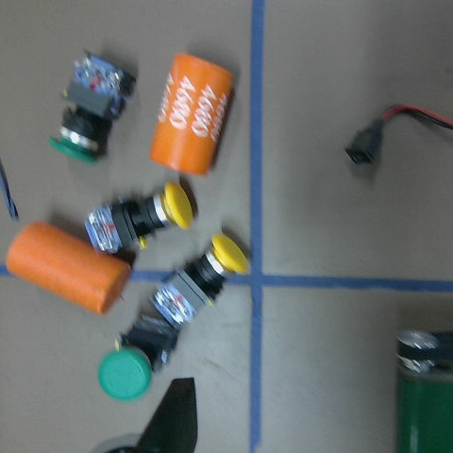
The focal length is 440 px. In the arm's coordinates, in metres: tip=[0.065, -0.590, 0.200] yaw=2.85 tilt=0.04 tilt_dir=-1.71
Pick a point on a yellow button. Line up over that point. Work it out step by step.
Yellow button: at (227, 254)
Spot straight below the gripper: (310, 276)
Error right in the picture ≈ -0.065 m
Error up in the picture ≈ 0.025 m
Picture right, in the arm's axes = (cos(yaw), sin(yaw)) = (cos(2.85), sin(2.85)) = (-0.958, 0.287)
Picture up, in the arm's axes = (-sin(yaw), cos(yaw)) = (-0.287, -0.958)
Move = error right * picture right + error up * picture up = -0.065 * (-0.958, 0.287) + 0.025 * (-0.287, -0.958) = (0.055, -0.043) m
New position = tip + move = (0.065, -0.590) + (0.055, -0.043) = (0.120, -0.633) m
Length of the move = sqrt(0.055^2 + (-0.043)^2) = 0.070 m
Lined up before the move (within 0.02 m)? 0.070 >= 0.02, so no
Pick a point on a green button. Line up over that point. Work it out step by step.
Green button: at (125, 370)
Spot straight below the gripper: (310, 276)
Error right in the picture ≈ -0.134 m
Error up in the picture ≈ -0.050 m
Picture right, in the arm's axes = (cos(yaw), sin(yaw)) = (cos(2.85), sin(2.85)) = (-0.958, 0.287)
Picture up, in the arm's axes = (-sin(yaw), cos(yaw)) = (-0.287, -0.958)
Move = error right * picture right + error up * picture up = -0.134 * (-0.958, 0.287) + (-0.050) * (-0.287, -0.958) = (0.143, 0.009) m
New position = tip + move = (0.065, -0.590) + (0.143, 0.009) = (0.208, -0.581) m
Length of the move = sqrt(0.143^2 + 0.009^2) = 0.143 m
Lined up before the move (within 0.02 m)? 0.143 >= 0.02, so no
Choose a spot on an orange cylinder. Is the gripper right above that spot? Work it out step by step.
Orange cylinder: at (198, 85)
Spot straight below the gripper: (310, 276)
Error right in the picture ≈ -0.078 m
Error up in the picture ≈ 0.150 m
Picture right, in the arm's axes = (cos(yaw), sin(yaw)) = (cos(2.85), sin(2.85)) = (-0.958, 0.287)
Picture up, in the arm's axes = (-sin(yaw), cos(yaw)) = (-0.287, -0.958)
Move = error right * picture right + error up * picture up = -0.078 * (-0.958, 0.287) + 0.150 * (-0.287, -0.958) = (0.032, -0.166) m
New position = tip + move = (0.065, -0.590) + (0.032, -0.166) = (0.097, -0.756) m
Length of the move = sqrt(0.032^2 + (-0.166)^2) = 0.169 m
Lined up (within 0.02 m)? 0.169 >= 0.02, so no
